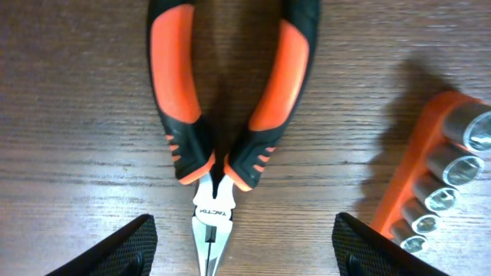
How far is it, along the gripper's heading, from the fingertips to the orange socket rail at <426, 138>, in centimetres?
1.7 centimetres.
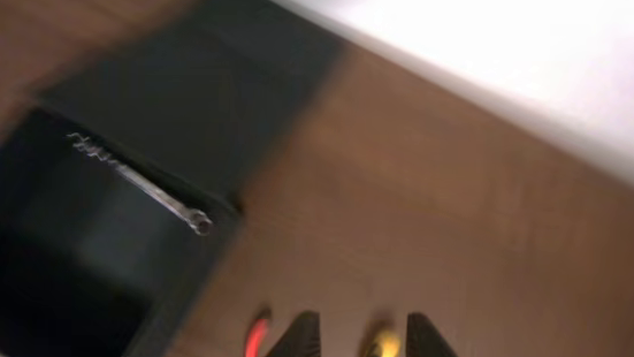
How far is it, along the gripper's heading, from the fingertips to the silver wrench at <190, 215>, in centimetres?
27.3 centimetres.
